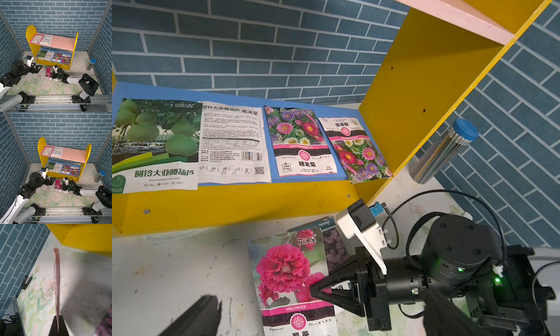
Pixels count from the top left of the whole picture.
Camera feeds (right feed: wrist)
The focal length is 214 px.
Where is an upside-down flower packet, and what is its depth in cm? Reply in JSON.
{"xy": [355, 150], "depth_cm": 46.6}
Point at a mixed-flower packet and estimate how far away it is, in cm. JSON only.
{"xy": [301, 142], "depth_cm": 42.0}
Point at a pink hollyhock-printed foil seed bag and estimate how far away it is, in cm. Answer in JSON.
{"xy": [290, 281], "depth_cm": 32.1}
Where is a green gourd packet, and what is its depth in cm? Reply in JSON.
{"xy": [149, 142], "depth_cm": 31.0}
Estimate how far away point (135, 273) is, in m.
0.339
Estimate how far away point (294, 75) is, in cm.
66.8
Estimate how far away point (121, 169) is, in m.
0.277
